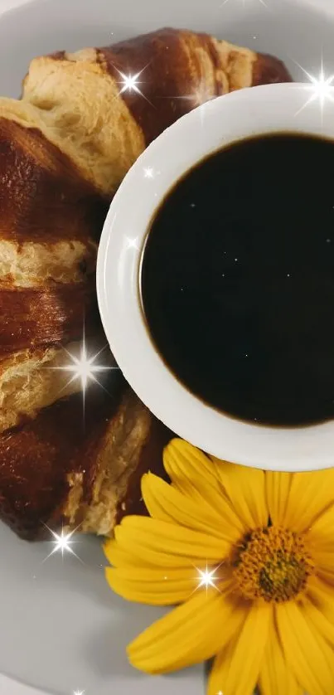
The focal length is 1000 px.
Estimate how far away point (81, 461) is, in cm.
23.5
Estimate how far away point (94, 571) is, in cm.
25.8
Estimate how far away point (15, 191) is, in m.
0.222
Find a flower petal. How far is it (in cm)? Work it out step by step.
Pixel: (186, 634)
Endpoints: (132, 664), (237, 606)
Span in the image = √((237 - 132)² + (664 - 606)²) = 120 px
Actual span ≈ 2.9 cm
Distance = focal length × actual span / span in the image = 1000 × 2.9 / 120 = 24.2 cm
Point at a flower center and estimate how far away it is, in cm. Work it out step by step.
Pixel: (272, 565)
Endpoints: (234, 575), (309, 554)
Span in the image = √((309 - 234)² + (575 - 554)²) = 78 px
Actual span ≈ 1.9 cm
Distance = focal length × actual span / span in the image = 1000 × 1.9 / 78 = 24.4 cm
